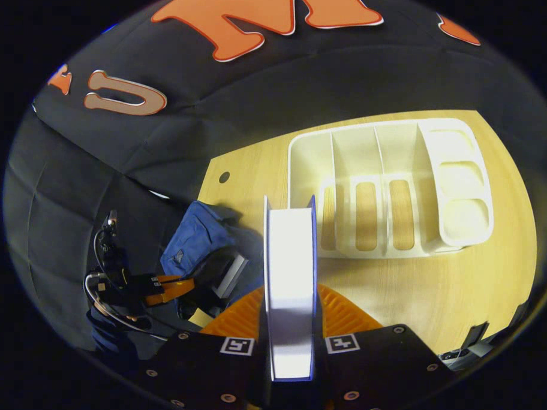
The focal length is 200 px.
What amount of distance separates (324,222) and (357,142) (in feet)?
0.721

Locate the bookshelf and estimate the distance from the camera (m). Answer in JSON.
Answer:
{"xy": [390, 187], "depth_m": 0.387}

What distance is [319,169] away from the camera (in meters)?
0.431

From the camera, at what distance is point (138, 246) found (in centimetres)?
82.7

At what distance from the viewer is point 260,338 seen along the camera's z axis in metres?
0.074

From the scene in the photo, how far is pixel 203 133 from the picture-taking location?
60.5 centimetres

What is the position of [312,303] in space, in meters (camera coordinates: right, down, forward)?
(0.025, 0.073, 0.110)

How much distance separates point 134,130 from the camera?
0.513 meters

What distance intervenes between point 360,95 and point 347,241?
0.419 metres

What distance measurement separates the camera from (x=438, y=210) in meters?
0.207

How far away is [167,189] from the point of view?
3.053 feet

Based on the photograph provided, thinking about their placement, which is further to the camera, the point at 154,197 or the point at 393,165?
the point at 154,197

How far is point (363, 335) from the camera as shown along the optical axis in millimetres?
62

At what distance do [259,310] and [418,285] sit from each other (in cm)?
35.0

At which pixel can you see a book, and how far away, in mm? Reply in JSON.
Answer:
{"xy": [289, 268], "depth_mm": 124}

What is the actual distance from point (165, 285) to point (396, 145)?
513 mm

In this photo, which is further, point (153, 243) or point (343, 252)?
point (153, 243)

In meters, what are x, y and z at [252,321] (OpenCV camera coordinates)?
(-0.013, 0.076, 0.093)

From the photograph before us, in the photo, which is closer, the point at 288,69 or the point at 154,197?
the point at 288,69
